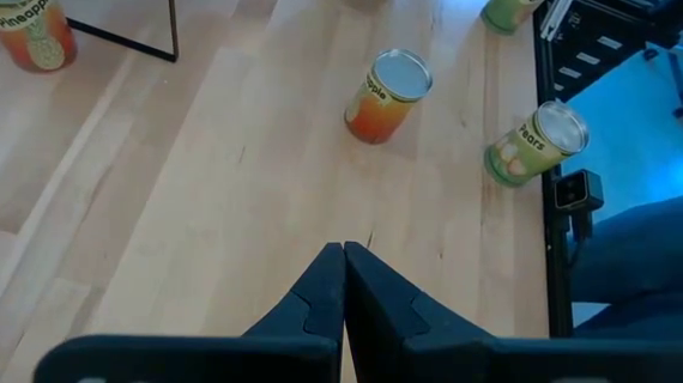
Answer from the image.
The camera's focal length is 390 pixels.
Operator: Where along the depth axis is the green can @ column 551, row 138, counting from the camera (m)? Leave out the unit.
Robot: 0.428
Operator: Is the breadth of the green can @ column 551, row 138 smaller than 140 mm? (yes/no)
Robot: Yes
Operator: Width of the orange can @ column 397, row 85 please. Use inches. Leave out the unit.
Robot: 2.3
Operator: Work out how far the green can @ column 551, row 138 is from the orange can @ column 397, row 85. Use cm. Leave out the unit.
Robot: 18.7
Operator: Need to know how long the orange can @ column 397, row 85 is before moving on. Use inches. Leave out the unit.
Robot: 4.4
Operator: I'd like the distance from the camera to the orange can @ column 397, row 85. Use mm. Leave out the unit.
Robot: 406
